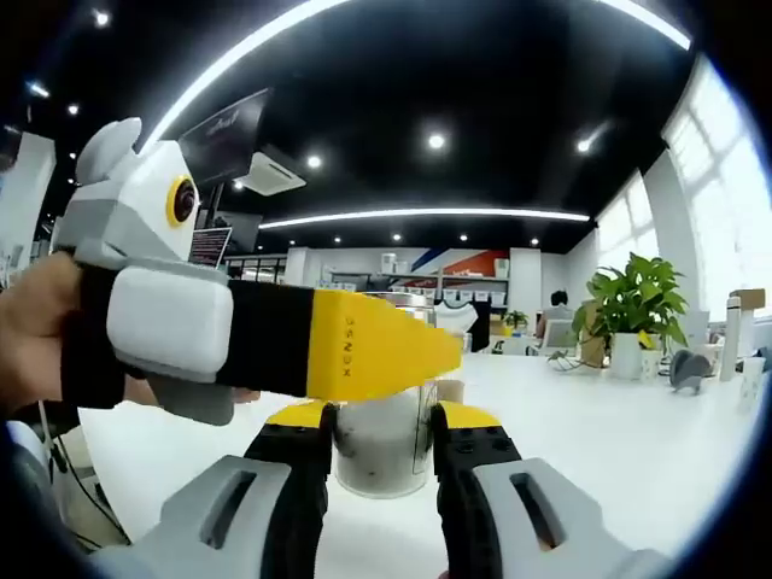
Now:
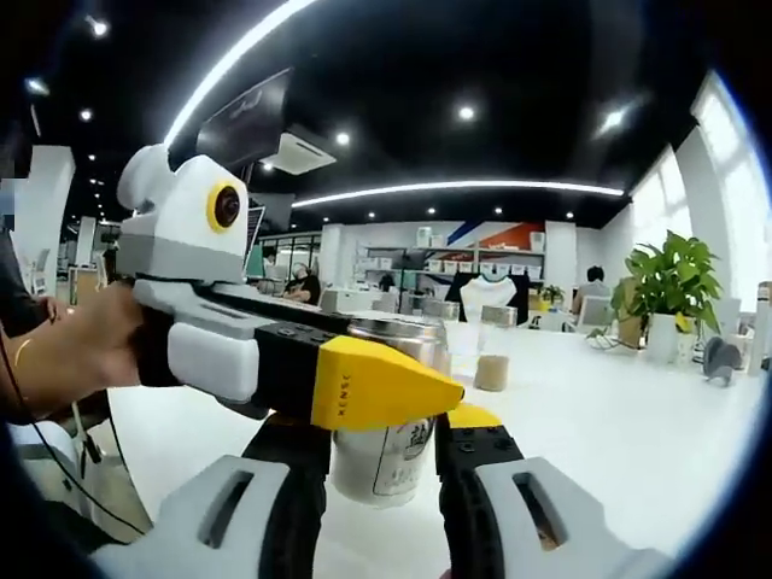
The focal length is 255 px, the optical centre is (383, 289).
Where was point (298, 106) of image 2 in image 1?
[273, 126]
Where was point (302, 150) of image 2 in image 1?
[273, 171]
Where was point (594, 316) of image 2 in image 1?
[557, 339]
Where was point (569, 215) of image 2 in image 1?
[534, 241]
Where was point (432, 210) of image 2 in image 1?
[398, 236]
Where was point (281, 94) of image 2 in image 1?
[258, 113]
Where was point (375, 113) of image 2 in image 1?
[347, 138]
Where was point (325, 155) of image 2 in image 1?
[295, 177]
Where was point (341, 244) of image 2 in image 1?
[306, 267]
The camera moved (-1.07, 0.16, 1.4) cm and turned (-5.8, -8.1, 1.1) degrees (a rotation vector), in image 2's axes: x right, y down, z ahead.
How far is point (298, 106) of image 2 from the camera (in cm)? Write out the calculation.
Same point in image 1: (273, 126)
Lens distortion: too large to triangulate
Depth ~ 223.2 cm
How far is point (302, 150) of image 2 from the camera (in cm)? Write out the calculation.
Same point in image 1: (273, 171)
Lens distortion: too large to triangulate
Depth ~ 278.2 cm
